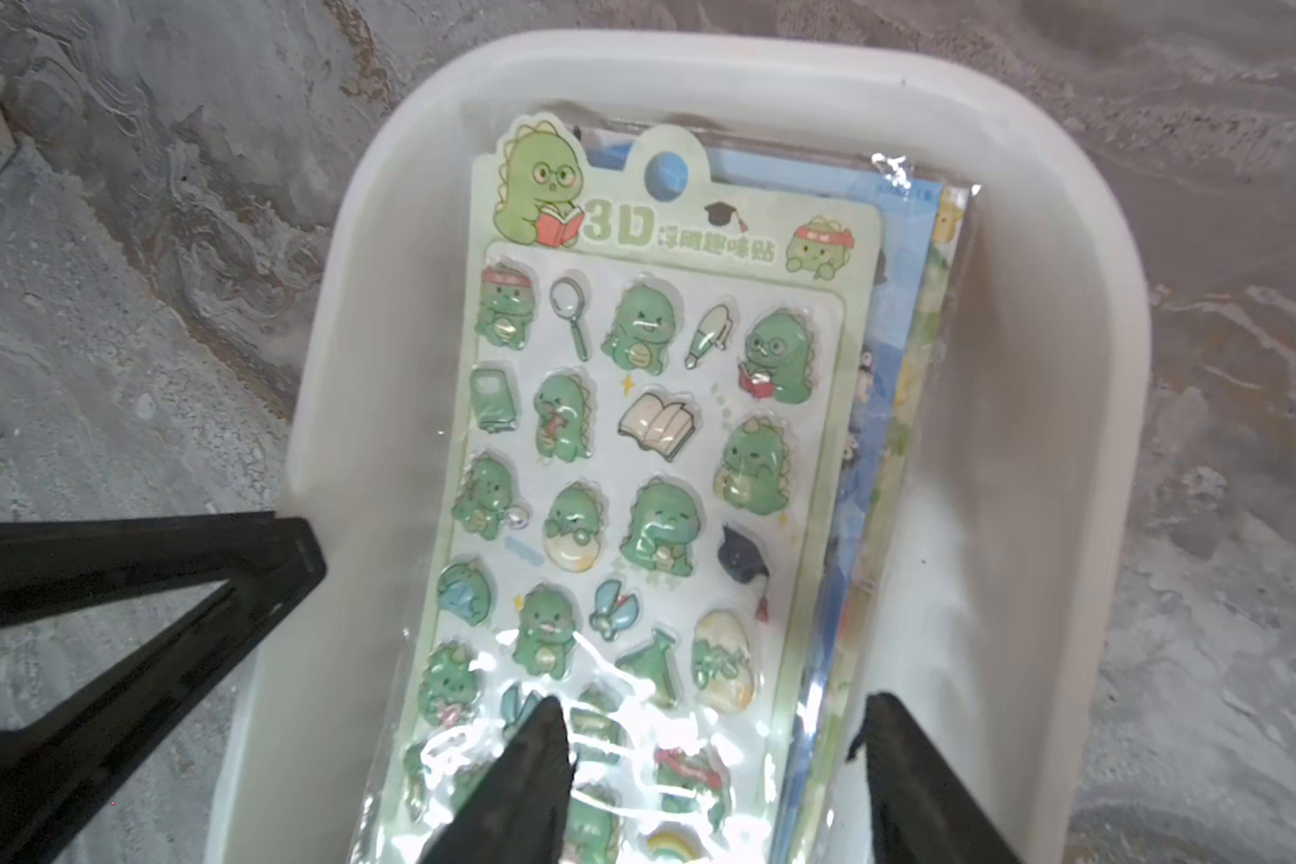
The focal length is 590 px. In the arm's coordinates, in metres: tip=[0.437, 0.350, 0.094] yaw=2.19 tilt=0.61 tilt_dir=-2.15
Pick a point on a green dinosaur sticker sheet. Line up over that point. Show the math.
Green dinosaur sticker sheet: at (665, 299)
Spot straight below the gripper: (767, 672)
Error right in the picture ≈ -0.020 m
Error up in the picture ≈ 0.073 m
Picture right, in the arm's axes = (cos(yaw), sin(yaw)) = (cos(2.19), sin(2.19)) = (-0.580, 0.814)
Picture up, in the arm's axes = (-sin(yaw), cos(yaw)) = (-0.814, -0.580)
Move = error right × picture right + error up × picture up = -0.020 × (-0.580, 0.814) + 0.073 × (-0.814, -0.580) = (-0.048, -0.059) m
Target = tip + move = (0.437, 0.350) + (-0.048, -0.059) = (0.389, 0.291) m
Distance to move = √((-0.048)² + (-0.059)²) = 0.076 m
Lined up before the move (within 0.02 m)? 0.076 ≥ 0.02, so no
